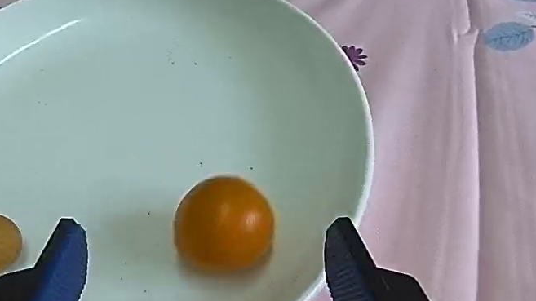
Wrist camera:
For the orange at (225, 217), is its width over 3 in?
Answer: No
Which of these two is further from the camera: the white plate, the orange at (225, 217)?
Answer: The white plate
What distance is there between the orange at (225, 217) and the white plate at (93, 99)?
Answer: Approx. 5.1 in
